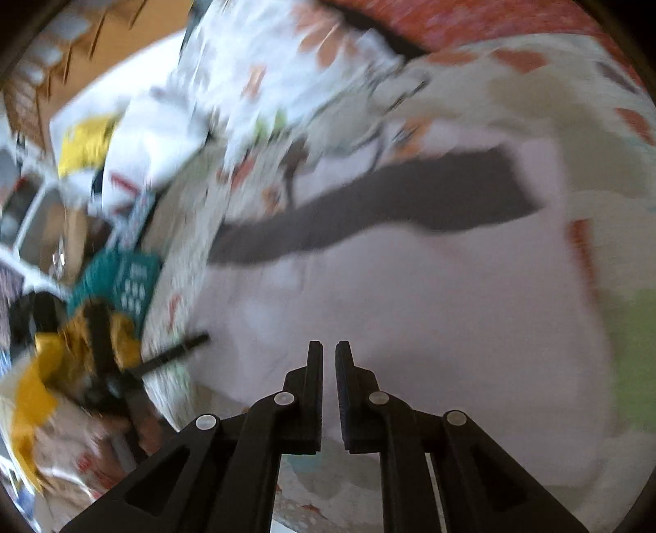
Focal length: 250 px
| point (297, 359) observed depth (centimetres) | 18.6 |
| point (207, 301) observed depth (centimetres) | 30.9 |
| point (352, 283) observed depth (centimetres) | 17.6 |
| point (401, 438) observed depth (centimetres) | 5.9 |
